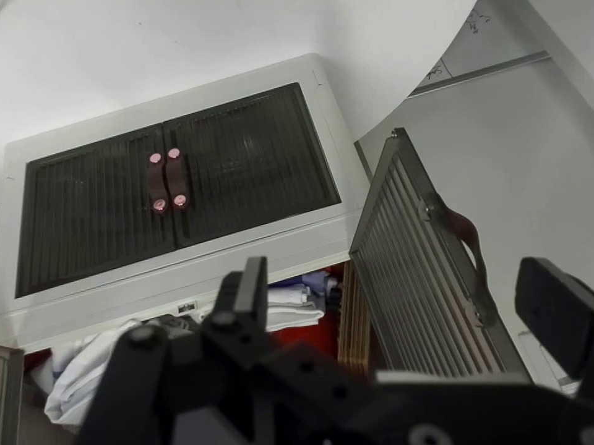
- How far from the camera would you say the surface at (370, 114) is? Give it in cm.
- 79.0 cm
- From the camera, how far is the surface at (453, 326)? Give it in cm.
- 30.0 cm
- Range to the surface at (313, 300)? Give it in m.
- 0.509 m
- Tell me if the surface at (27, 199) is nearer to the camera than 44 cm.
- no
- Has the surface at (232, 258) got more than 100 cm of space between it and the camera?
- no
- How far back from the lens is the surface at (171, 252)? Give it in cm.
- 52.9 cm
